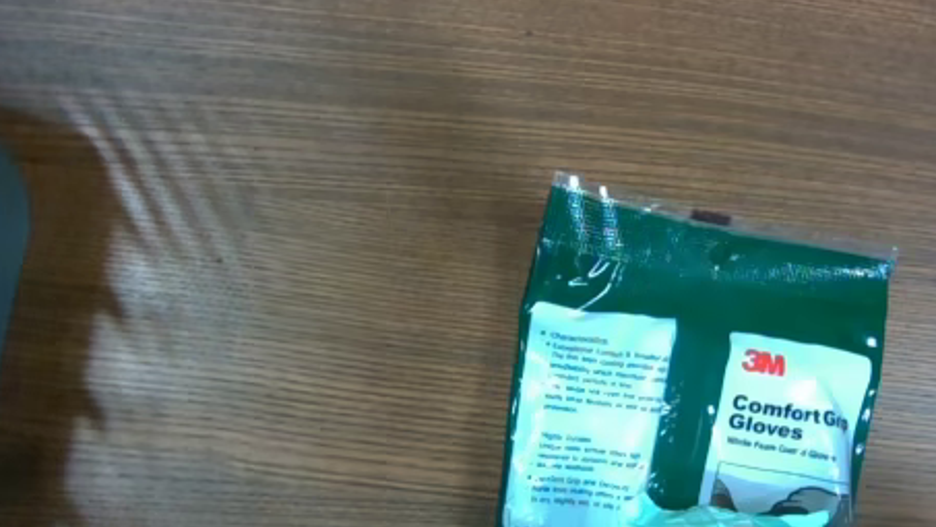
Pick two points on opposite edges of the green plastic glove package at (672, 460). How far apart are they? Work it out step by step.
Real span ≈ 13.0 cm
Edge pixels: (506, 440), (857, 484)
Span in pixels = sqrt((857 - 506)^2 + (484 - 440)^2) = 354 px
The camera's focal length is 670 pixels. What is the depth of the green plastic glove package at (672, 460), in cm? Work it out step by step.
Distance from the camera = focal length * real span / span in pixels = 670 * 13.0 / 354 = 24.6 cm
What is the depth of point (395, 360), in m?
0.241
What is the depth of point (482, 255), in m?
0.246
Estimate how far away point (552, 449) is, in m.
0.229
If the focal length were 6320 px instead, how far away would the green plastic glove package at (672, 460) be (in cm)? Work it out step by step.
Distance from the camera = focal length * real span / span in pixels = 6320 * 13.0 / 354 = 232.1 cm
